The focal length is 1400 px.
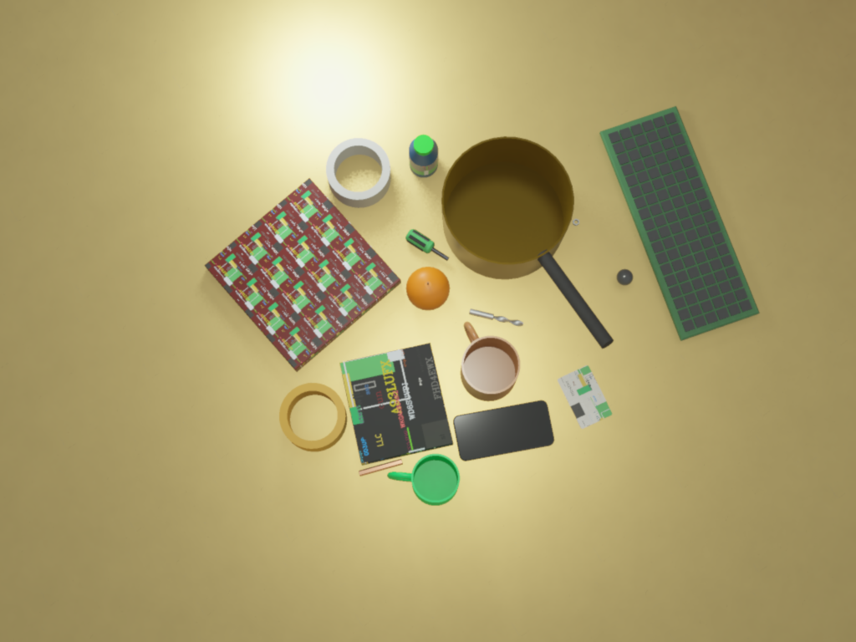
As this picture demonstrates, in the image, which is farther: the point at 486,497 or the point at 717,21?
the point at 717,21

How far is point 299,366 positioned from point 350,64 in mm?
504

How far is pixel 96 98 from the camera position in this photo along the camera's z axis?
2262mm

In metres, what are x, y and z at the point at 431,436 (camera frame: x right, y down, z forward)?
(0.006, 0.176, 2.129)

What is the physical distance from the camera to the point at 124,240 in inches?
87.31

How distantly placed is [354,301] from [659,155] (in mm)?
536

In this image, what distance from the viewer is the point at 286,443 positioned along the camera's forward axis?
2157mm

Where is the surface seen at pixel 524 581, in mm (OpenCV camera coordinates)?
(146, 392, 2117)

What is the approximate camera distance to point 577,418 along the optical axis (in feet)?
7.097

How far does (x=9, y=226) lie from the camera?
2.222m

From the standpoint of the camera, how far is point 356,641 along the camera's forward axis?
2100 millimetres

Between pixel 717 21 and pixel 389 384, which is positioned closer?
pixel 389 384

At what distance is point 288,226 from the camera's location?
219.6 centimetres

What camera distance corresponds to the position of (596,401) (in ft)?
7.113

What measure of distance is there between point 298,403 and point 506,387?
1.077 ft

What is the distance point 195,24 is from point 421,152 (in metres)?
0.458
